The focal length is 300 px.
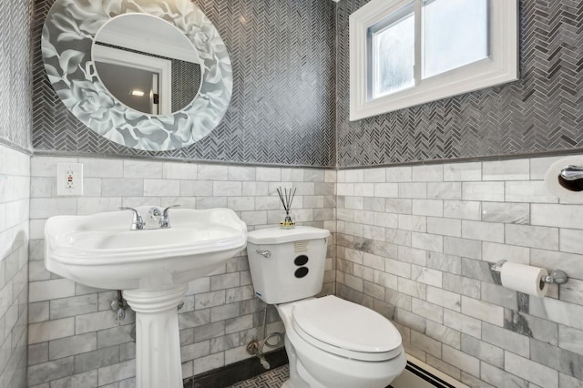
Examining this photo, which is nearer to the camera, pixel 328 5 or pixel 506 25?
pixel 506 25

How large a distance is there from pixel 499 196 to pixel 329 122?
1.14m

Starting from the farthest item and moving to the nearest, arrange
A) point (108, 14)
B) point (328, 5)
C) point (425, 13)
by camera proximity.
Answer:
point (328, 5) → point (425, 13) → point (108, 14)

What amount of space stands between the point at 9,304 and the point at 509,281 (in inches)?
68.6

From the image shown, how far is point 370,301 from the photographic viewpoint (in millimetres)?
1837

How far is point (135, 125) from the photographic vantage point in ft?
4.72

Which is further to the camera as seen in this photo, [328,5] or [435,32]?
[328,5]

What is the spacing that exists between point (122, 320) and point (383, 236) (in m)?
1.40

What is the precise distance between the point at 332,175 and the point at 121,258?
1489mm

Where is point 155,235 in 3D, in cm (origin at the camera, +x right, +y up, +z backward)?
(-59, -18, -131)

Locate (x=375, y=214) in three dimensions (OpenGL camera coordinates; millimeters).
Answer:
(501, -122, -1812)

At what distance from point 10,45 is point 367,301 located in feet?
6.54

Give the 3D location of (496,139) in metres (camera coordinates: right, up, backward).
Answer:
(0.86, 0.23, -1.27)

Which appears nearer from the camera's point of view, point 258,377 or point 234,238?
point 234,238

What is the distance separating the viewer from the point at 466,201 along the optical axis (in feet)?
4.50

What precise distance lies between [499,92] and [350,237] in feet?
3.66

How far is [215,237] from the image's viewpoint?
4.34ft

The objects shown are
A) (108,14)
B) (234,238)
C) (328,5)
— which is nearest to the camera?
(234,238)

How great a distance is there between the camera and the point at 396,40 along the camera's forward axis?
5.97 feet

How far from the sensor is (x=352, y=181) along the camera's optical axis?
1.98 meters

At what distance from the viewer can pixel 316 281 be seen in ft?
5.65

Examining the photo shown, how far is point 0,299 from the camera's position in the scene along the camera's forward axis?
0.91 metres

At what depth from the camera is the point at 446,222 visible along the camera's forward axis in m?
1.45
